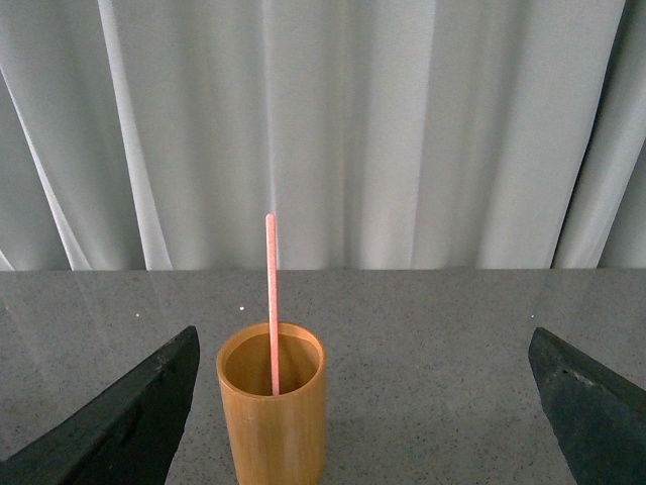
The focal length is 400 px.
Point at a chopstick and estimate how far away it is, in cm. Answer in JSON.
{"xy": [271, 304], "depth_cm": 32.4}
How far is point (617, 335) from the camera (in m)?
0.51
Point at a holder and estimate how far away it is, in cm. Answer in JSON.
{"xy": [274, 414], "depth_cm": 27.2}
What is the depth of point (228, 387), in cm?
27.3
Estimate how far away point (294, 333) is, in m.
0.33
